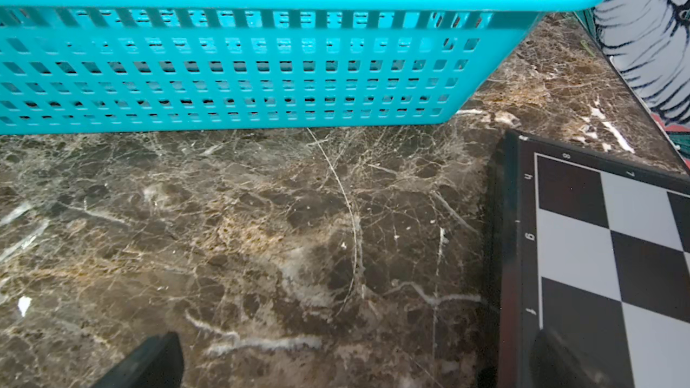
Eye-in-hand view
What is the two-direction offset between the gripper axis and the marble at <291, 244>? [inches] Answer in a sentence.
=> The in-plane displacement from the gripper axis to the marble at <291, 244> amounts to 1.2 inches left and 1.4 inches down.
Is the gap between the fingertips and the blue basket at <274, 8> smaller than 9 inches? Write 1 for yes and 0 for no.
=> 1
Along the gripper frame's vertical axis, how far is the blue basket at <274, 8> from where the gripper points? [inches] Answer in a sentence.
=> The up/down move of the end effector in its own frame that lines it up with the blue basket at <274, 8> is 2.8 inches up.
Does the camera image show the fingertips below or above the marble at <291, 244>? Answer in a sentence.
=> The fingertips appear below the marble at <291, 244> in the camera image.
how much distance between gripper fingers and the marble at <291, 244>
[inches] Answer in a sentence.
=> Measured at the fingertips, my distance to the marble at <291, 244> is 3.6 inches.
